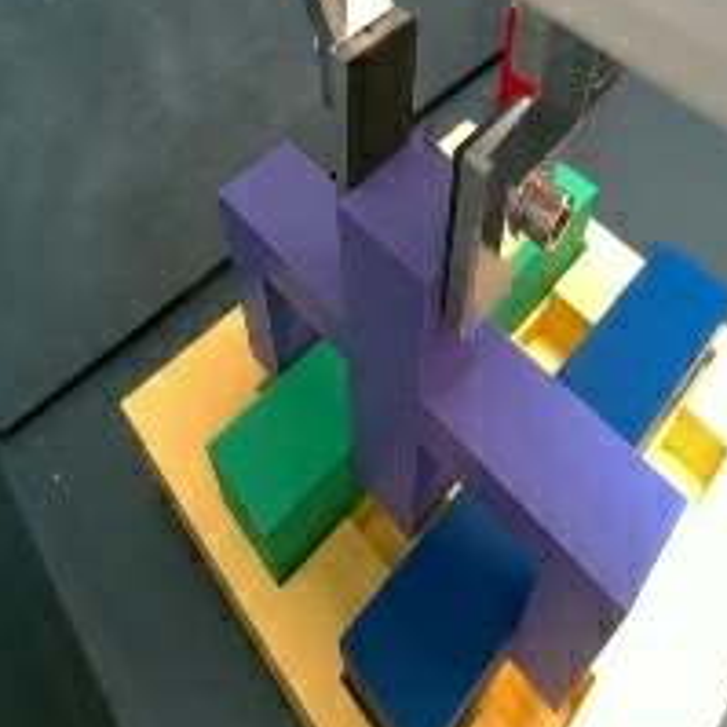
the depth at the spot at (600, 202)?

39.2 centimeters

Tell me the distance between the camera and the spot at (542, 221).

10.7 centimeters

How much distance separates the camera from the spot at (56, 305)?

31.4 centimeters

Which of the two, the spot at (692, 425) or the spot at (703, 663), is further from the camera?

the spot at (692, 425)

Please estimate how far the spot at (542, 221) lies from the spot at (600, 202).

32.0 centimeters

Range to the spot at (60, 553)?

28.0 centimeters

